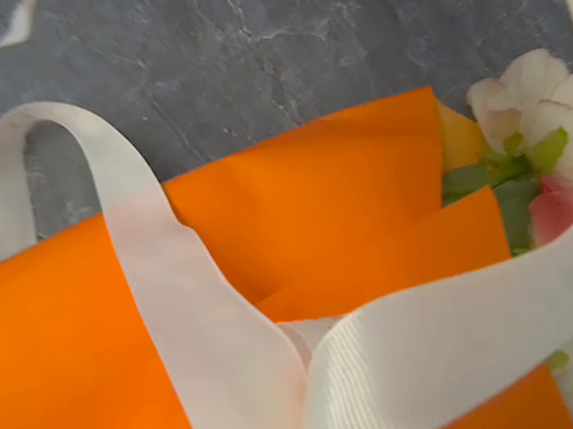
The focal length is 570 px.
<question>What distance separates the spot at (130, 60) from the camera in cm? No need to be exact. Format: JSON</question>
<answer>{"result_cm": 29}</answer>
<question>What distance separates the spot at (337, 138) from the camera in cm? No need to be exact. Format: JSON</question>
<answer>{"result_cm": 26}</answer>
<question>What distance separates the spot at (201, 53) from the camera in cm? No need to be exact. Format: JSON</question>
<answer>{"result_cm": 30}</answer>
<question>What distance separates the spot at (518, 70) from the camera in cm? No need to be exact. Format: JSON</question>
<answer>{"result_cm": 32}</answer>
